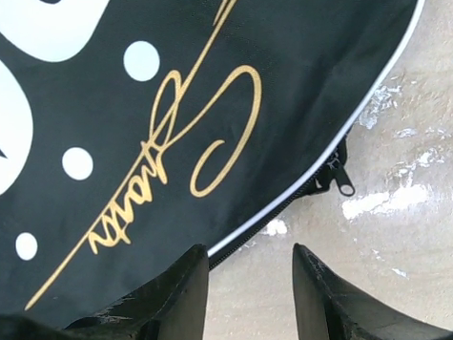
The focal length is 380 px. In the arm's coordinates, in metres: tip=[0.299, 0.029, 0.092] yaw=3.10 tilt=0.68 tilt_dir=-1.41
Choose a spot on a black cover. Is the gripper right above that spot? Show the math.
Black cover: pixel (274, 58)
Spot straight below the gripper: (264, 222)
Offset right in the picture ≈ 0.004 m
Offset up in the picture ≈ 0.081 m
Picture right, in the arm's axes = (cos(yaw), sin(yaw)) = (cos(3.10), sin(3.10)) = (-0.999, 0.042)
Picture up, in the arm's axes = (-sin(yaw), cos(yaw)) = (-0.042, -0.999)
Move = offset right × picture right + offset up × picture up = 0.004 × (-0.999, 0.042) + 0.081 × (-0.042, -0.999) = (-0.007, -0.081) m
Goal = tip + move = (0.299, 0.029) + (-0.007, -0.081) = (0.292, -0.052) m
Distance to move = √((-0.007)² + (-0.081)²) = 0.081 m
Lined up (within 0.02 m)? 0.081 ≥ 0.02, so no
